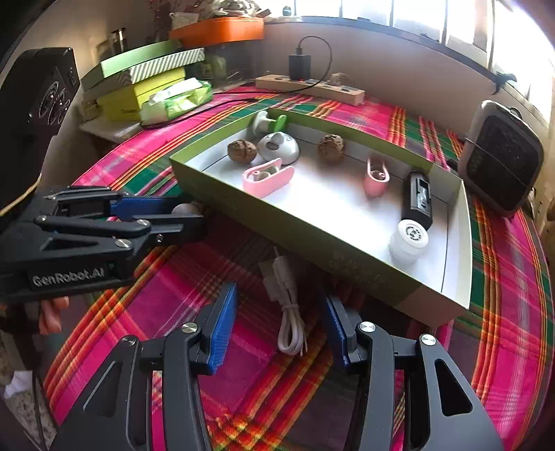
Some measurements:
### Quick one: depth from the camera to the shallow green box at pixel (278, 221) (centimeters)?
12.6 centimeters

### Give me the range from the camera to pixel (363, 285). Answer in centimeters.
11.8 centimeters

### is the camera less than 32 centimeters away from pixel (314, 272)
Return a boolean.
true

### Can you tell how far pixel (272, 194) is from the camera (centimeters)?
17.8 centimeters

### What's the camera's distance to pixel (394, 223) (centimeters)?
15.6 centimeters

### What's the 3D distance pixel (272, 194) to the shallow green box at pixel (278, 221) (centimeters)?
5.8 centimeters

